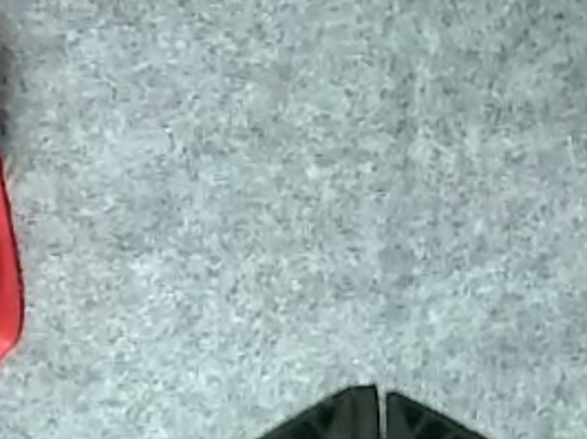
**I want to know how far point column 102, row 186 is from the camera.
[1] 24 cm
[2] 12 cm**
[1] 24 cm

**Can you tell if point column 336, row 9 is more than 50 cm away from the camera?
[1] Yes
[2] No**
[2] No

**I need the actual distance from point column 336, row 9 to point column 102, row 186, not the on-screen one.
[1] 1 cm
[2] 7 cm
[3] 4 cm
[4] 2 cm**
[2] 7 cm

